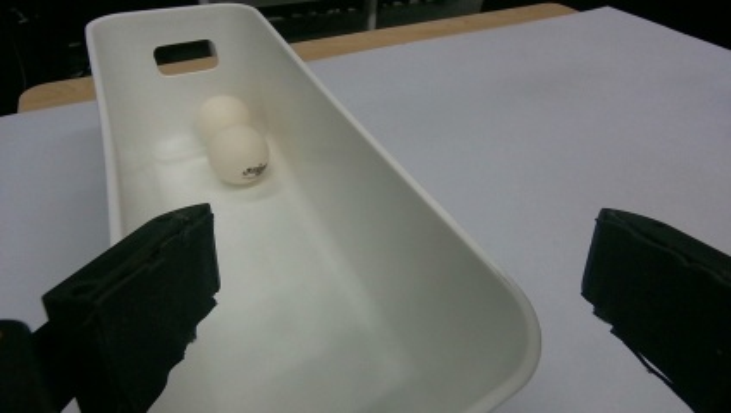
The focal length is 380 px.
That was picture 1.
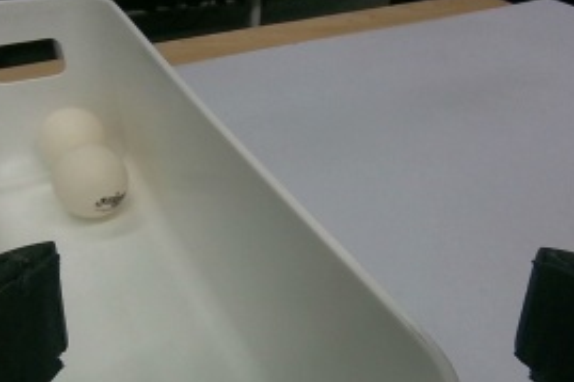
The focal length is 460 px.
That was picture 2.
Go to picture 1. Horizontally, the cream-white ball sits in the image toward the left.
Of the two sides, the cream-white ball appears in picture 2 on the left.
